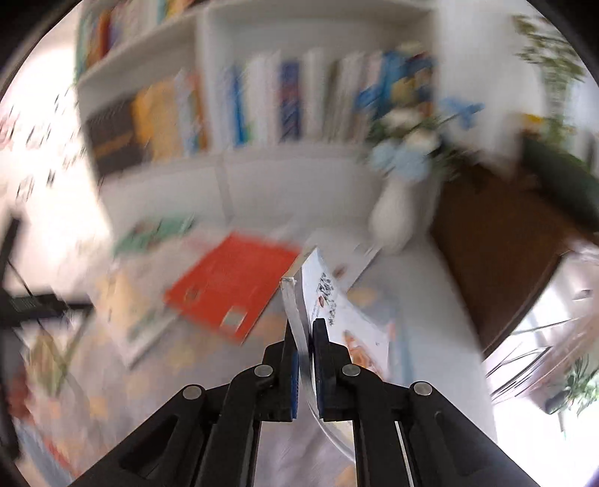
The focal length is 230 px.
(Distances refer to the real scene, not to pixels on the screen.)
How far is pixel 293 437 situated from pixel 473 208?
456 millimetres

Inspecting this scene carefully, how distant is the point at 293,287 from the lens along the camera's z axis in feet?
0.32

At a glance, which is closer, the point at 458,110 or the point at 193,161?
the point at 458,110

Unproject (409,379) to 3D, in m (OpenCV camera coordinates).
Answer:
(0.140, 0.149, 0.246)

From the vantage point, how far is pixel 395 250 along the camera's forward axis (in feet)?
1.47

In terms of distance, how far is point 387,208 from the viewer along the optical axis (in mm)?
433

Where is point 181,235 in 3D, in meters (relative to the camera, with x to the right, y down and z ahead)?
(-0.295, -0.069, 0.519)

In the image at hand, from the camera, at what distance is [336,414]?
64 mm

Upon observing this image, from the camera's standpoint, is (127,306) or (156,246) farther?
(156,246)

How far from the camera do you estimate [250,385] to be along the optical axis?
0.07 m

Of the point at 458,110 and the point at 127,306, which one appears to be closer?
the point at 458,110

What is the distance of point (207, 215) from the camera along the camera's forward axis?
574 millimetres

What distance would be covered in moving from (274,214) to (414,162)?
1.146 ft

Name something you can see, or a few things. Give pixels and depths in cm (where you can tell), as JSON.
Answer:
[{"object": "red book", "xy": [232, 285], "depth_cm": 37.8}, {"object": "thin white book", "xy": [330, 296]}, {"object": "white bookshelf", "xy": [285, 157], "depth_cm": 47.1}]

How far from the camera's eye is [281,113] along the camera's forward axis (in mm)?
446

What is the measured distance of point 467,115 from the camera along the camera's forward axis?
9.62 inches

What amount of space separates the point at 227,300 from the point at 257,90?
44.8 centimetres

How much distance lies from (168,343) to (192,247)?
22.6 centimetres
